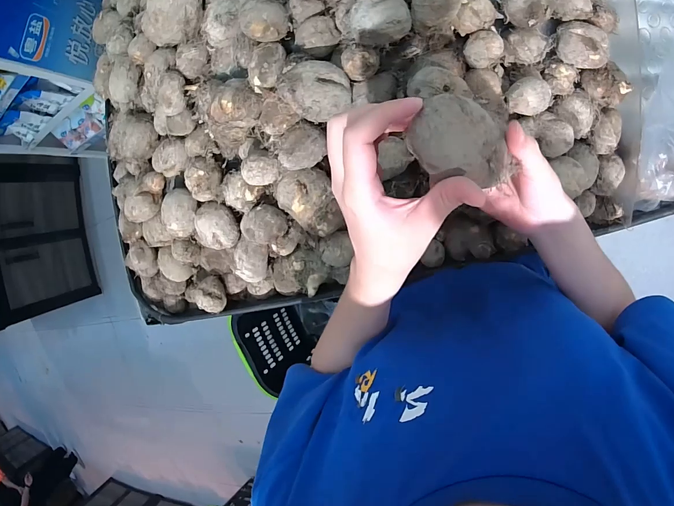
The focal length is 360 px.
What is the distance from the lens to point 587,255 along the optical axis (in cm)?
25.0

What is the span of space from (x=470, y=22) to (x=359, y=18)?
0.111 metres

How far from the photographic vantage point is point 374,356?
0.288 metres

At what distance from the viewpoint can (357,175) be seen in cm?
18.7

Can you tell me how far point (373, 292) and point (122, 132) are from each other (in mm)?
418

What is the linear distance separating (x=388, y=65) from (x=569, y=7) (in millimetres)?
209

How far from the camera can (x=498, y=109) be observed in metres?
0.310

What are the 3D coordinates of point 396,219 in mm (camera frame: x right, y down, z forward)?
(35, -20, 207)

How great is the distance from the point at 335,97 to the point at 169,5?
0.216 metres

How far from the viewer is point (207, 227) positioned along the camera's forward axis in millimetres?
426

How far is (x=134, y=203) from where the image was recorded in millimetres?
425

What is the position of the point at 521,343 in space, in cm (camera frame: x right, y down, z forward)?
(13.7, 7.1, 23.7)

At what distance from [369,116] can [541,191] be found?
0.444 feet

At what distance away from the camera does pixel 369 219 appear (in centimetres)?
20.5

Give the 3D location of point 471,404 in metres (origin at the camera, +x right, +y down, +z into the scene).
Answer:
(0.086, 0.104, 0.212)

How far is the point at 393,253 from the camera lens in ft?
0.744

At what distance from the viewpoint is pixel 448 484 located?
6.80 inches
